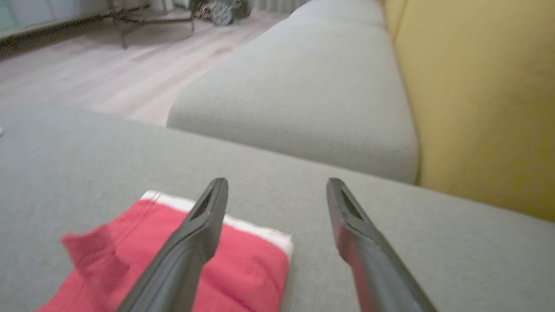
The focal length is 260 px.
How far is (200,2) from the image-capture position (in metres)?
2.73

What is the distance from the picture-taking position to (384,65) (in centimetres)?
82.4

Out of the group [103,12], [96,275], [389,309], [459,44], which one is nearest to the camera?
[389,309]

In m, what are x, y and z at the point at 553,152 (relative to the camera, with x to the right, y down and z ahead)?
(0.387, -0.006, 0.348)

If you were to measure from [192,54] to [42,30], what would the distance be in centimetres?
149.6

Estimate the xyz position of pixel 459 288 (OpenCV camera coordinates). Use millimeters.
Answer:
(172, 125, 234)

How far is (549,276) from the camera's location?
25.5 cm

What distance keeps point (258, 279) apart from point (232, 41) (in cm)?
227.4

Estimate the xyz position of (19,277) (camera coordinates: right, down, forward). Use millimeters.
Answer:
(-230, 109, 212)

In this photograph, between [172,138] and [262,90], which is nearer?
[172,138]

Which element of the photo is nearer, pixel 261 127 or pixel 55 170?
pixel 55 170

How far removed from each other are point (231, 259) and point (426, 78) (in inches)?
24.87

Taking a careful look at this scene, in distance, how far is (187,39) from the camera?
7.005 ft

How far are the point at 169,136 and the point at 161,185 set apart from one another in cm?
12.2

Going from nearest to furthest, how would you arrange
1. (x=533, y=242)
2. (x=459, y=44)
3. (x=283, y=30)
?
(x=533, y=242) < (x=459, y=44) < (x=283, y=30)

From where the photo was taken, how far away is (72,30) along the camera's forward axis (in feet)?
7.26

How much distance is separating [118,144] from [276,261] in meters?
0.32

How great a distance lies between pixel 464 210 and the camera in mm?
334

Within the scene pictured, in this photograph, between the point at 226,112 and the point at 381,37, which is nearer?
the point at 226,112

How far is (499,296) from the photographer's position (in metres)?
0.23

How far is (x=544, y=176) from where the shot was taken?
37.1 centimetres

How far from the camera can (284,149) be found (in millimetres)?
526

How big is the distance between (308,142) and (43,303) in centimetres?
43.3
